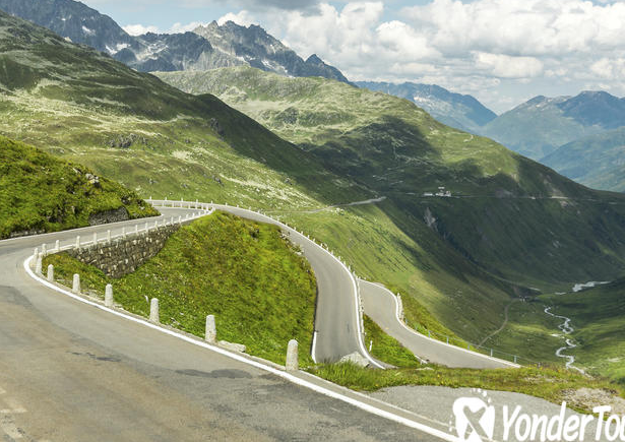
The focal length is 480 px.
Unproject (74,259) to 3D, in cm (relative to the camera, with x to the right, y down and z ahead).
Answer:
(-1814, 295, 3672)

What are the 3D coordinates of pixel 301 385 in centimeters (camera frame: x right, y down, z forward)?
(-33, 478, 1422)

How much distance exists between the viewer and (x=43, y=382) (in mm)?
13538

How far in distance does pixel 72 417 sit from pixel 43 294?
16632 mm

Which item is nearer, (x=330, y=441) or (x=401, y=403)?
(x=330, y=441)

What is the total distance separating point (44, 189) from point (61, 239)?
1256 cm

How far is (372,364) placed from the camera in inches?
2084

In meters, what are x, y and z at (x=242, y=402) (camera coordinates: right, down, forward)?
(-1.83, 4.75, 12.78)

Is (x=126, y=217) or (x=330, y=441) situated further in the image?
(x=126, y=217)

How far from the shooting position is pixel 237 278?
188 feet

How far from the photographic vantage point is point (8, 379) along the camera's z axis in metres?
13.6

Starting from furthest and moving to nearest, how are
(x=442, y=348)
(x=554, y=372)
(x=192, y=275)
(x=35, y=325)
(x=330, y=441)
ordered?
(x=442, y=348) > (x=192, y=275) > (x=554, y=372) > (x=35, y=325) > (x=330, y=441)

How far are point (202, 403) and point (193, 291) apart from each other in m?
34.4

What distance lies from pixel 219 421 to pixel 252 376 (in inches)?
123

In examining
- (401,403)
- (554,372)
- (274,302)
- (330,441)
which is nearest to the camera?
(330,441)

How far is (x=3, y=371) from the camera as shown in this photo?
46.7ft

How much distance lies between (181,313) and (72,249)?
32.5ft

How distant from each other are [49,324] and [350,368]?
1257 centimetres

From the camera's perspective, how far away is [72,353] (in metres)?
16.2

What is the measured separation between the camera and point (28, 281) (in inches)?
1129

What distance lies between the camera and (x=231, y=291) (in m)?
52.6

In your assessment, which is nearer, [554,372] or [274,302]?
[554,372]

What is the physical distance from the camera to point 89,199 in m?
63.1
